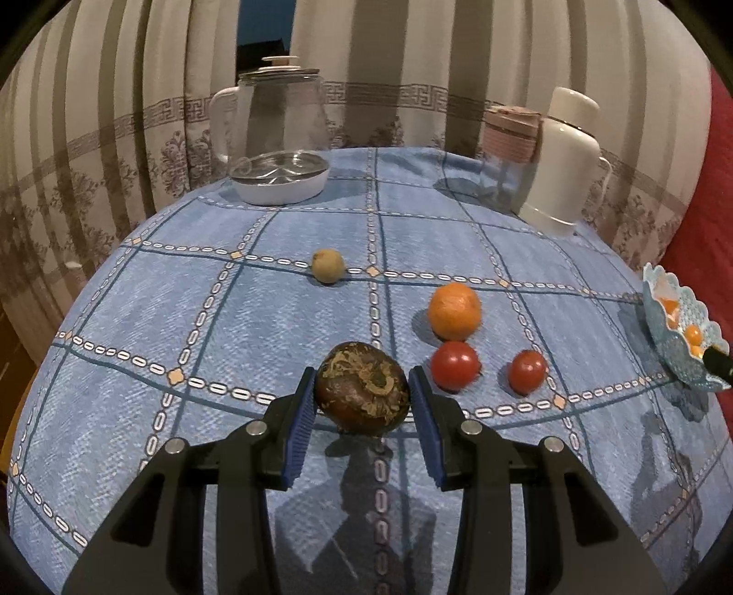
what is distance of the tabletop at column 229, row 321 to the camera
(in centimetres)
Somewhere near 18.4 centimetres.
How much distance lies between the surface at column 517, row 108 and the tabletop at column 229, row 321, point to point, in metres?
0.470 metres
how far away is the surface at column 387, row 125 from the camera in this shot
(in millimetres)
I'd say 496 millimetres.
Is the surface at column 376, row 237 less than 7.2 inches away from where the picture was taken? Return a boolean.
false
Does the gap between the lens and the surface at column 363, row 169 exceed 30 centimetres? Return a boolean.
true
